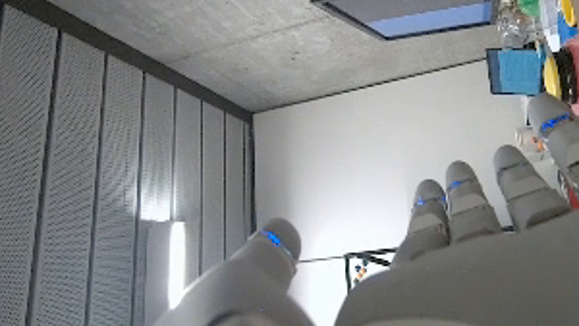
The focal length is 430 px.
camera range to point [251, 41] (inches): 76.9
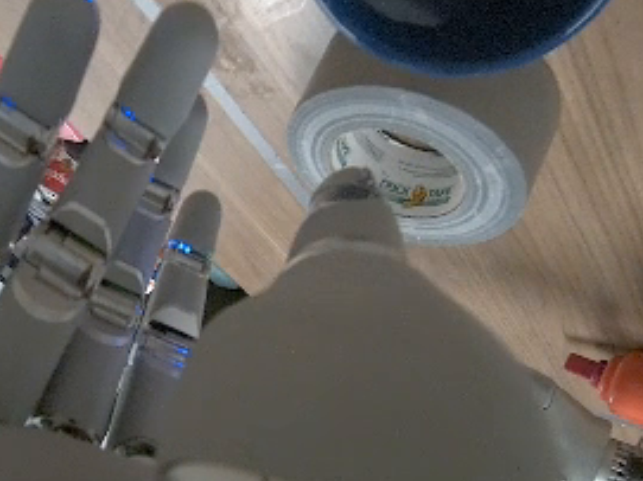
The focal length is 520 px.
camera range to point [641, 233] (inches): 15.5
